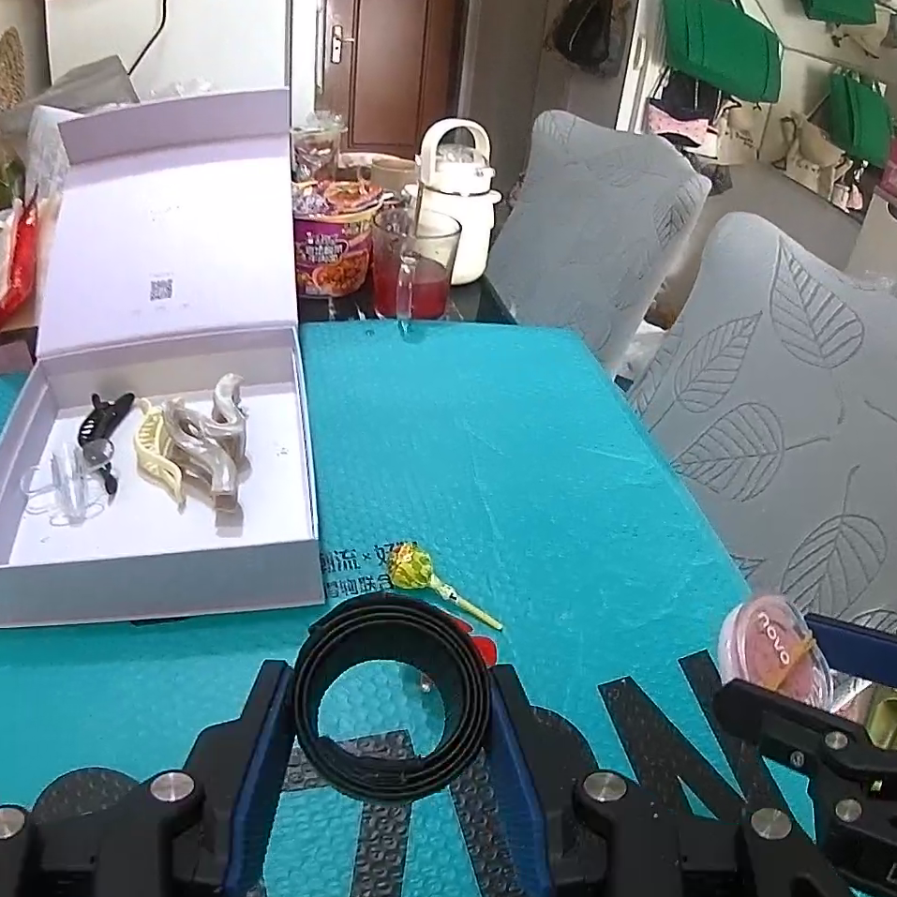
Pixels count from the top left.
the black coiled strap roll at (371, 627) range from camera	117 millimetres
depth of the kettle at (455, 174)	529 millimetres
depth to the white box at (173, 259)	422 millimetres
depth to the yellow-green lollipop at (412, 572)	332 millimetres
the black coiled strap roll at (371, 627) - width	39 millimetres
